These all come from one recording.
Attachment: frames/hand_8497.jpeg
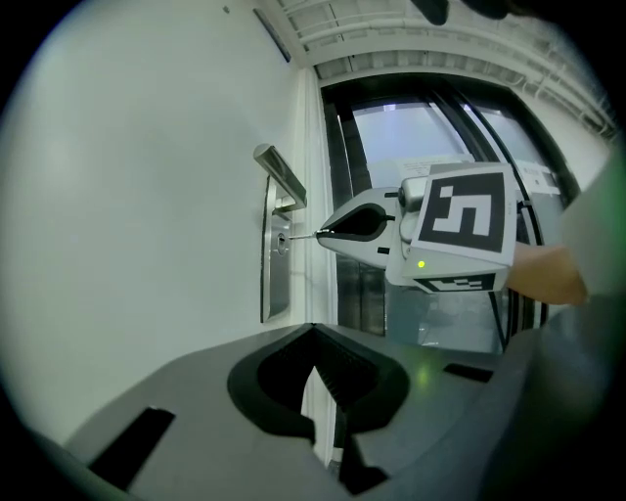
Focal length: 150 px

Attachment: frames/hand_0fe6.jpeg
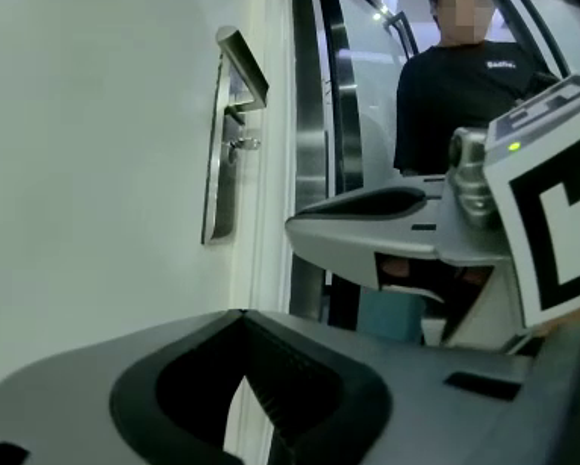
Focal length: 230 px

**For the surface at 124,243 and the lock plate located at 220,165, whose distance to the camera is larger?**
Between the surface at 124,243 and the lock plate located at 220,165, the one lying at greater depth is the lock plate located at 220,165.

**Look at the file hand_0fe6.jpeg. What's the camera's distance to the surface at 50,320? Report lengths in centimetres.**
Relative to the camera, the surface at 50,320 sits at a depth of 8.8cm.

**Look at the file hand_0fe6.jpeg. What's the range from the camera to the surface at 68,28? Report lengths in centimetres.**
From where the picture was taken, the surface at 68,28 is about 6.5cm away.

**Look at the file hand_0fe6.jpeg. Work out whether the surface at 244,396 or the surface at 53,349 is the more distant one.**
Between the surface at 244,396 and the surface at 53,349, the one lying at greater depth is the surface at 244,396.

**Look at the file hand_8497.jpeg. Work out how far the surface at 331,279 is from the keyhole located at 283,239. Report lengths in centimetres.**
The estimated distance from the keyhole located at 283,239 to the surface at 331,279 is 18.6cm.

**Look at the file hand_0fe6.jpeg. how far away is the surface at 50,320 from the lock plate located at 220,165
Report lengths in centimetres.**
In the real scene, the lock plate located at 220,165 and the surface at 50,320 are separated by 22.9cm, point to point.

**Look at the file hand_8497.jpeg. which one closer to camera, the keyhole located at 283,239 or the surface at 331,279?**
Between the keyhole located at 283,239 and the surface at 331,279, the one that comes first in depth is the keyhole located at 283,239.

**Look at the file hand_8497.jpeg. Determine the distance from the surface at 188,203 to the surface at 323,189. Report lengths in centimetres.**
The segment joining the surface at 188,203 and the surface at 323,189 has a length of 34.3cm.

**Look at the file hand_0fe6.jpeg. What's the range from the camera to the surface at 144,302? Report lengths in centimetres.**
The camera sees the surface at 144,302 at a depth of 16.7cm.

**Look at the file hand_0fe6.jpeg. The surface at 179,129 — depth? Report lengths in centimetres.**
Seen from the camera, the surface at 179,129 lies at a depth of 19.2cm.

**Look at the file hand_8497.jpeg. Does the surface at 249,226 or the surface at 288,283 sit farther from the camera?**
Of the surface at 249,226 and the surface at 288,283, the more distant from the viewpoint is the surface at 288,283.

